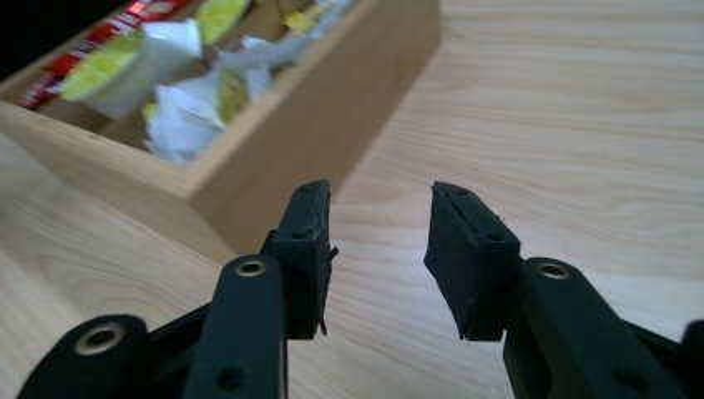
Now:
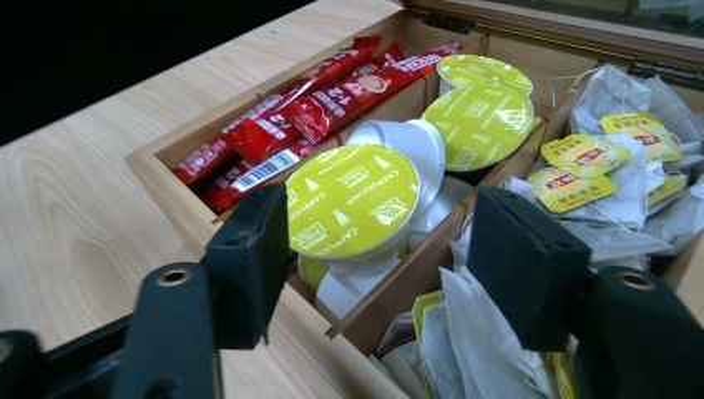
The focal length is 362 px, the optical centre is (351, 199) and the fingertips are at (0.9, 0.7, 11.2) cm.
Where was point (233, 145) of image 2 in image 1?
[54, 71]
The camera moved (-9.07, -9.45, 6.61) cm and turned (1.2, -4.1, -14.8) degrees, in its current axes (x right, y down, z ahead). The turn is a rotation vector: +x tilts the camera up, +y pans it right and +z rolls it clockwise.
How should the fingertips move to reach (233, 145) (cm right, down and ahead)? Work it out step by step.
In image 1: (54, 71)
Lens distortion: small
Without the rotation = (54, 71) rotated by (-1.2, 4.1, 14.8) degrees = (135, 21)
Shift in y = 21 − 145 = -124 px
Pixels from centre = 21 − 199 = -178 px
Depth = (focal length × move down − pixels from centre × move ahead) / shift = (362 × (-9.45) − (-178) × 6.61) / (-124) = (-3420.9 − (-1176.58)) / (-124) = -2244.32 / (-124) = 18.1 cm
Right of the camera = (x − centre x) × depth / focal length = (233 − 351) × 18.1 / 362 = -5.9 cm
Down from the camera = (y − centre y) × depth / focal length = (145 − 199) × 18.1 / 362 = -2.7 cm
From the fingertips = (right, down, depth) − fingertips = (-5.9, -2.7, 18.1) − (0.9, 0.7, 11.2) = (-6.8, -3.4, 6.9) cm
If I closed now, would that point be between the fingertips? no
